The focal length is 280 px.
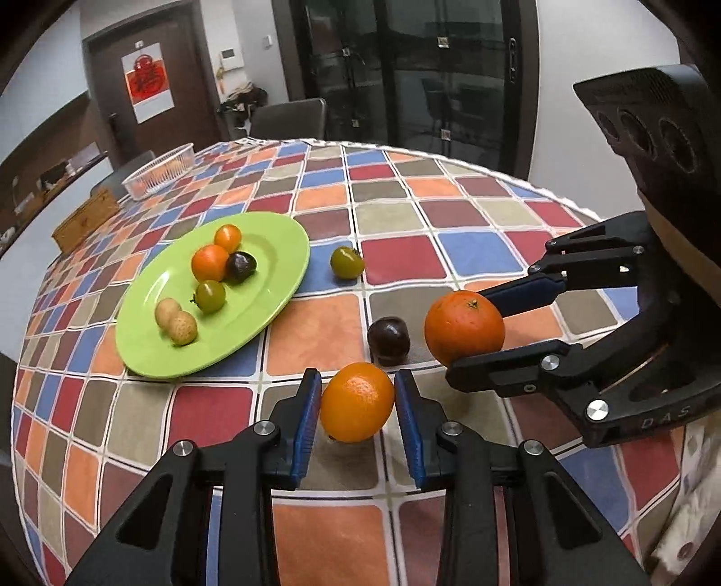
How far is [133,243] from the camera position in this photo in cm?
37.1

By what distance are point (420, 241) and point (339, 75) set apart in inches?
67.63

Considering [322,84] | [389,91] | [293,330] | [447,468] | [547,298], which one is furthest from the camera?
[322,84]

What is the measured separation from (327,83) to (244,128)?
0.716m

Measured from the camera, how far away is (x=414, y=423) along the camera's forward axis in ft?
0.266

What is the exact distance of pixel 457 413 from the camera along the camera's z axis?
0.477ft

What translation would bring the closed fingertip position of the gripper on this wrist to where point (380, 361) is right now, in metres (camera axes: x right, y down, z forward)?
(0.014, 0.000, 0.043)

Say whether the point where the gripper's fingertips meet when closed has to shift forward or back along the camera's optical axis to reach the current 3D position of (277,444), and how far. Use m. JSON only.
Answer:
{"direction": "back", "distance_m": 0.058}

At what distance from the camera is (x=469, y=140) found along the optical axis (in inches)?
41.95

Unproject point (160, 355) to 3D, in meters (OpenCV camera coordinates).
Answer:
(-0.156, 0.039, 0.176)

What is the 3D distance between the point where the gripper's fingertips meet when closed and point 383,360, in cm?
4.5

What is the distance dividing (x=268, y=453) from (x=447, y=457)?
5.1 centimetres

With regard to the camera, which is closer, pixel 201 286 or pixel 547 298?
pixel 547 298

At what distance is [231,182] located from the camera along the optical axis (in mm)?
462

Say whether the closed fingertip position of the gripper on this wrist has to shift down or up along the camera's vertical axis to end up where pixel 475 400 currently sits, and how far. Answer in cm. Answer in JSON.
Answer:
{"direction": "down", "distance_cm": 2.1}

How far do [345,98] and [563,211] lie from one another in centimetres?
166.1

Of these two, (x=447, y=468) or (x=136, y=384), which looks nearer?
(x=447, y=468)

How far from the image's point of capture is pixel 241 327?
0.613 ft

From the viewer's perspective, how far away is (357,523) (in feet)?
0.361

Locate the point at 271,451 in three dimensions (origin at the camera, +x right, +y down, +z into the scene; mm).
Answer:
(-25, 42, 70)

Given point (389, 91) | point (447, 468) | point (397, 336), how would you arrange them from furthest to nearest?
point (389, 91) > point (397, 336) > point (447, 468)

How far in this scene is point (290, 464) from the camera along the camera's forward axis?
2.59 inches

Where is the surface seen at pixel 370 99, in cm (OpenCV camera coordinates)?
(7.2, -120.1, 128.6)

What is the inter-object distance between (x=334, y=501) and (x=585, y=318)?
0.752 feet

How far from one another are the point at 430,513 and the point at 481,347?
0.089 m

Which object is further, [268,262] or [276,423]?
[268,262]

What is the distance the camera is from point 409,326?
0.192 m
